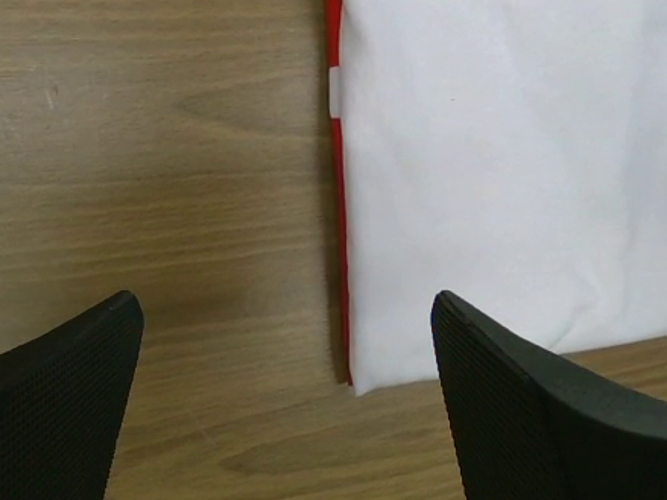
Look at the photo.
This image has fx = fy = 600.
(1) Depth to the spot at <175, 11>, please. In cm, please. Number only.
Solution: 19.9
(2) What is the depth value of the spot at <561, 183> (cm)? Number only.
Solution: 24.6
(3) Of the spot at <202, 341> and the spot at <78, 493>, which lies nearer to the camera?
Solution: spot at <78, 493>
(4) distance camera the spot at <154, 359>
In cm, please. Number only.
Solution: 21.5
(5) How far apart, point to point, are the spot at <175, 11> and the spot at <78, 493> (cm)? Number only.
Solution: 15.6
